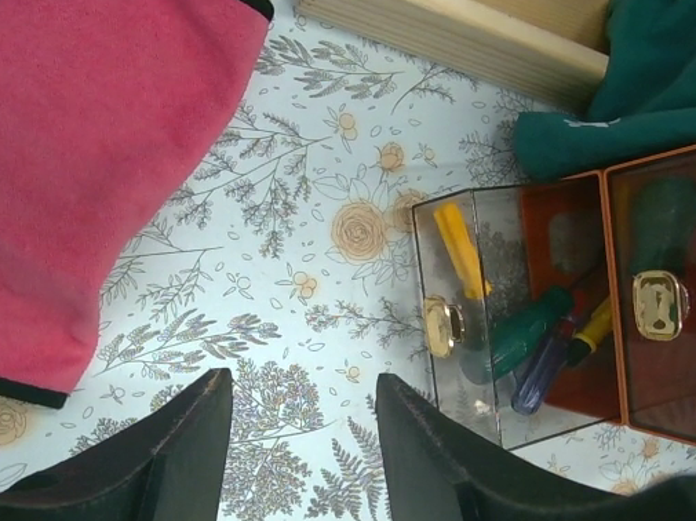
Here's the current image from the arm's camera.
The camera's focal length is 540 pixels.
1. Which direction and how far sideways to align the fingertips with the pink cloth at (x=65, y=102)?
Left: 130 millimeters
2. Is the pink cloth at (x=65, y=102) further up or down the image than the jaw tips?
Up
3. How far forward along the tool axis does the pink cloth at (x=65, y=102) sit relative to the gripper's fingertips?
190 millimeters
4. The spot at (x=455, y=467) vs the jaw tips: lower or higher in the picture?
Lower
